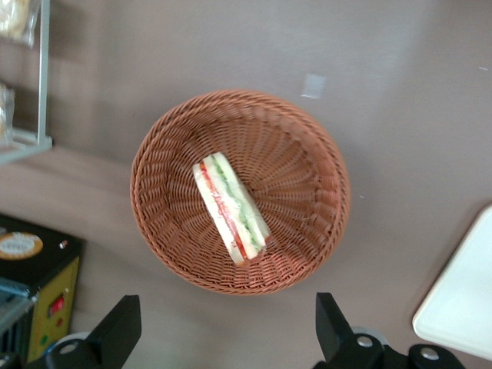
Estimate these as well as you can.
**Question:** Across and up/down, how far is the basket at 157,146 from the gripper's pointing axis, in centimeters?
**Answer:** left by 10.6 / up by 6.9

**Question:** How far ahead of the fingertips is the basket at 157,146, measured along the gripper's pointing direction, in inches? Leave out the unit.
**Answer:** 9.6

